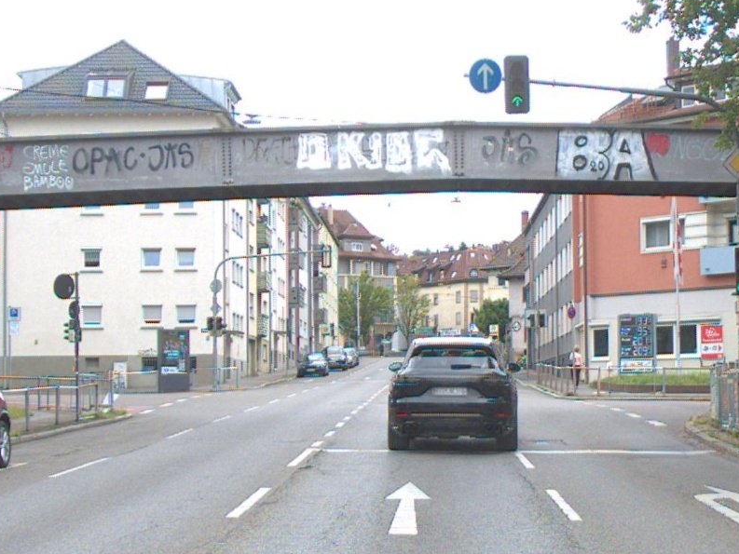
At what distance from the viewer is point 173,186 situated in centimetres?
3296

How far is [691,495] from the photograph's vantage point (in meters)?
15.9

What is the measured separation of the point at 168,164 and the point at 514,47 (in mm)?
9709

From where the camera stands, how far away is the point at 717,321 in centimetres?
5947

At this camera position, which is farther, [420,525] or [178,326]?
[178,326]

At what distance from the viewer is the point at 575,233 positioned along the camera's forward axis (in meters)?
69.3

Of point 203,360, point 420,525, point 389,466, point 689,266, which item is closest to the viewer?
point 420,525

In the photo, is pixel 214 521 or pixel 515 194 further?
pixel 515 194

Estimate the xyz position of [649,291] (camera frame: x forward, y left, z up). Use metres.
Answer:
(62.20, -11.64, -0.58)

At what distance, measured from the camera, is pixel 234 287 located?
8019cm

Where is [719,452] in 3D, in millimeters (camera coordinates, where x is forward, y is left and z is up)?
(22325, -5279, -2507)

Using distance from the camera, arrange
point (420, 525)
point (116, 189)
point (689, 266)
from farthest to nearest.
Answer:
point (689, 266) → point (116, 189) → point (420, 525)

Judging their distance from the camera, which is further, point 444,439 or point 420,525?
point 444,439

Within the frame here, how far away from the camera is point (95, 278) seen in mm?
73668

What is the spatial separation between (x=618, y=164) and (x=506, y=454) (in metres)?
12.2

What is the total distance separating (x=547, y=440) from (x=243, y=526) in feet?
42.9

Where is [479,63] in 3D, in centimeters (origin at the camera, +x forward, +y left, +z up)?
(2668, -195, 359)

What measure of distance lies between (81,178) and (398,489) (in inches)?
720

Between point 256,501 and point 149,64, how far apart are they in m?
63.6

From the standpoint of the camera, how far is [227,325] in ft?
226

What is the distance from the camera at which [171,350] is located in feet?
216

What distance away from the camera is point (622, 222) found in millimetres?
63483

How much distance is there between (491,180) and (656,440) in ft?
30.6
